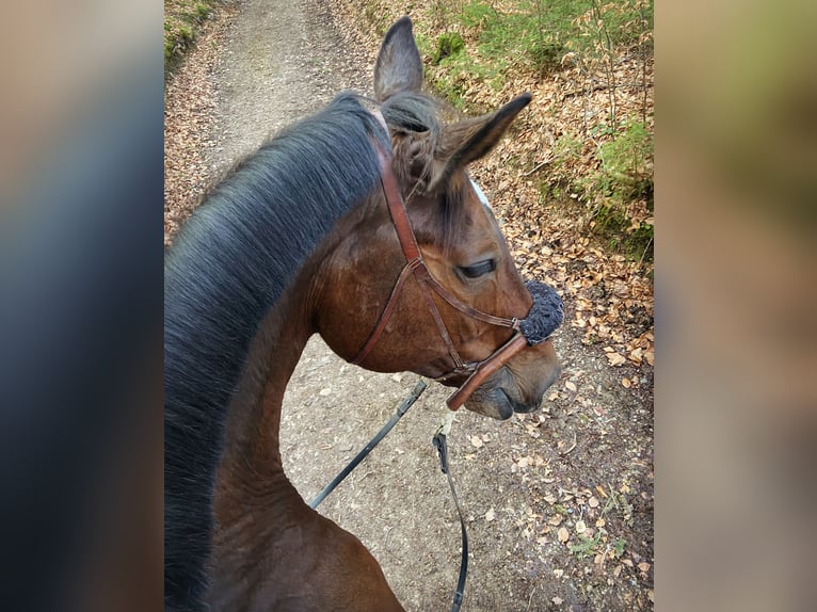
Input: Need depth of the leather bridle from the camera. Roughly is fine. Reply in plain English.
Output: The photo places the leather bridle at a depth of 93 centimetres.
